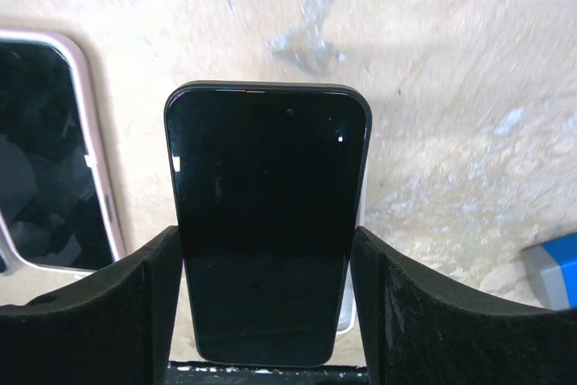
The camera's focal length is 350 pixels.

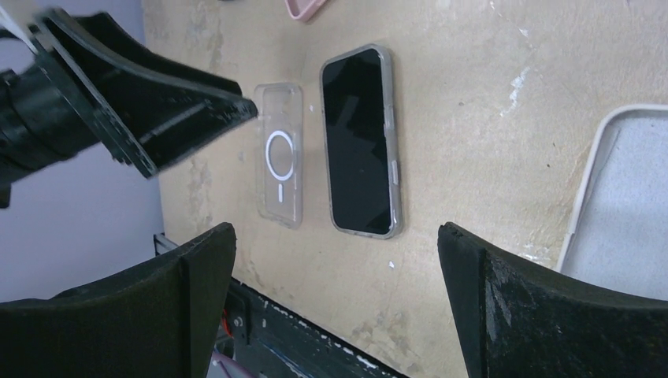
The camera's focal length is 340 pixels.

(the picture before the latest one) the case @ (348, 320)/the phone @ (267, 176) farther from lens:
the case
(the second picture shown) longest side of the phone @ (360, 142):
15.2 cm
